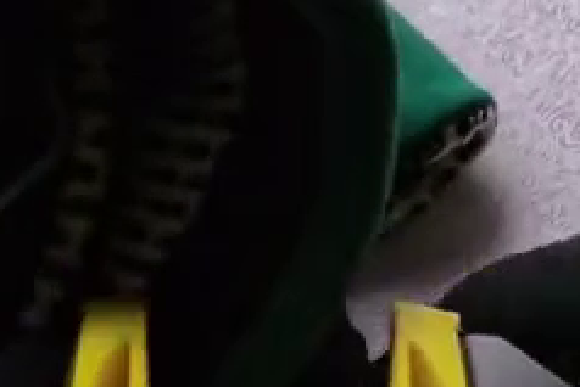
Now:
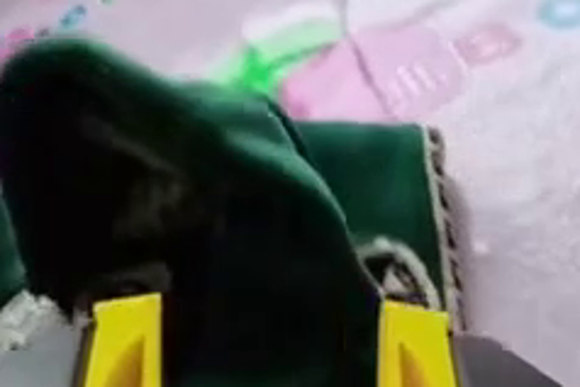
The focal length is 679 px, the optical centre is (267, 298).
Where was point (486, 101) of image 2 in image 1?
out of view
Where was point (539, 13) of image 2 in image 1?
out of view
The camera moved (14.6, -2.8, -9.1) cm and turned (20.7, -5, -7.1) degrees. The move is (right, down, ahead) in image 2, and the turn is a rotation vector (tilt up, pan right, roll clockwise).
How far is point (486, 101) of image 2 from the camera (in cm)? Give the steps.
In image 1: out of view, so can't triangulate
Depth by eye ≈ 35.8 cm
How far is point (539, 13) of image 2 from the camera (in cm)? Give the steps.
In image 1: out of view, so can't triangulate
Depth by eye ≈ 37.8 cm
